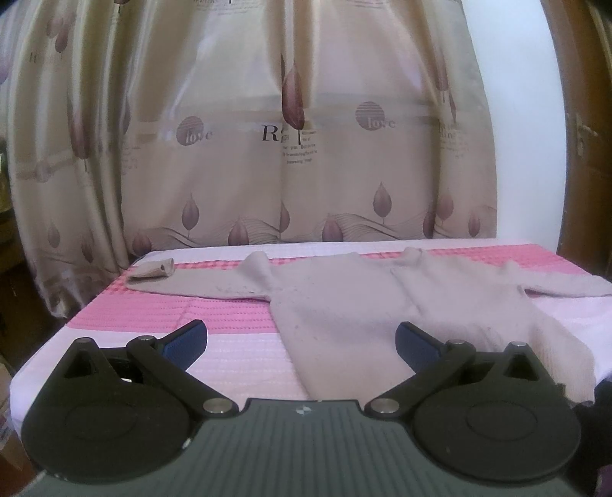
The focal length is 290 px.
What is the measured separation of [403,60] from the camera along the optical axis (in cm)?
57.2

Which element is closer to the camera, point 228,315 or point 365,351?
point 365,351

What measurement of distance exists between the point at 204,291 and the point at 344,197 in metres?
0.41

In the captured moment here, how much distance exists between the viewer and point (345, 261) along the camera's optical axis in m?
0.56

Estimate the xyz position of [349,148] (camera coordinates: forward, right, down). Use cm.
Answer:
(66.3, 11.2, -26.0)

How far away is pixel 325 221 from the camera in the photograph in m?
0.73

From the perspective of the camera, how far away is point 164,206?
0.69 meters

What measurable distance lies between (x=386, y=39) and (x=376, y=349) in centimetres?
70.9

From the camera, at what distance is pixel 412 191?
70.0cm

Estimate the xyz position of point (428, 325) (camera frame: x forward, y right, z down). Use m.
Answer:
(0.345, 0.165, 0.093)

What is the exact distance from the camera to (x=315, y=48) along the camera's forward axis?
54.3 centimetres

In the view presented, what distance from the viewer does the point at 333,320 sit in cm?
37.7

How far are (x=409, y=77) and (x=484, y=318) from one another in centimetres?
59.4

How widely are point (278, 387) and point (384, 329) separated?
157 millimetres

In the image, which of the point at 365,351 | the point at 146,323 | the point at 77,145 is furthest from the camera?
the point at 77,145

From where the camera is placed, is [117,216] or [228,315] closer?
[228,315]

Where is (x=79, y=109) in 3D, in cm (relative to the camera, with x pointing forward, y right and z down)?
(51.1, -59.3, -38.5)

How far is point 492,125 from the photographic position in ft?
2.07

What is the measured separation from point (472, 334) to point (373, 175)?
483mm

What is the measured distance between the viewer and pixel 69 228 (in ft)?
2.24

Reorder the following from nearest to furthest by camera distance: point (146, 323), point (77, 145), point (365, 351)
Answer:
point (365, 351) < point (146, 323) < point (77, 145)

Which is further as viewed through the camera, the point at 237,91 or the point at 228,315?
the point at 237,91

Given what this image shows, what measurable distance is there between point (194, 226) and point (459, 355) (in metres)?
0.74
